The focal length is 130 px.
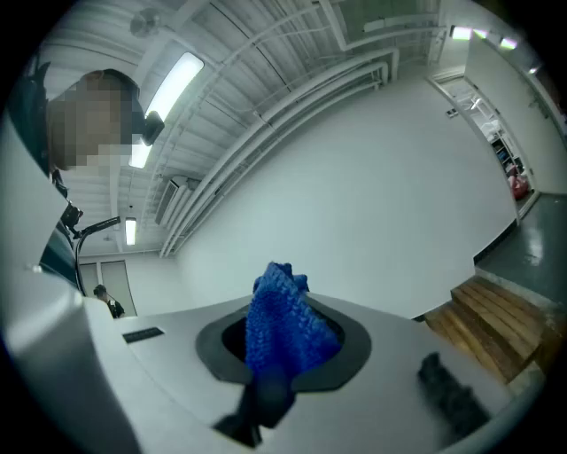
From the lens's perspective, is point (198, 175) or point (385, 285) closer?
point (385, 285)

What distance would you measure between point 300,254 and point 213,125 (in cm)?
180.5

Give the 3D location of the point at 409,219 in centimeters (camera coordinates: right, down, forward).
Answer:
(106.1, -7.0, 93.2)

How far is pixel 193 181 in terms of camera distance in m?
1.753

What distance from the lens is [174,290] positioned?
2.762m

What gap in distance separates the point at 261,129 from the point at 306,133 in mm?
511

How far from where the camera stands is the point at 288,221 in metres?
1.483

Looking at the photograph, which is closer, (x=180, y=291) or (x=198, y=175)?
(x=198, y=175)

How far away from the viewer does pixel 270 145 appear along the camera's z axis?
1433mm

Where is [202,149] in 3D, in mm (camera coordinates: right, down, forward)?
(-1139, -1029, 1427)

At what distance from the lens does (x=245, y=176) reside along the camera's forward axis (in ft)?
5.852

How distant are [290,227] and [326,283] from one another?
712mm

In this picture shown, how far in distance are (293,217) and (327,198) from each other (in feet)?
1.364

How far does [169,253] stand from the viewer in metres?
3.066

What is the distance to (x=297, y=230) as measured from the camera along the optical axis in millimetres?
1437

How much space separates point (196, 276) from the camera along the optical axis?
2.558 metres

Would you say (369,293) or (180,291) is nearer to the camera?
(369,293)

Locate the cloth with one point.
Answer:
(285, 324)
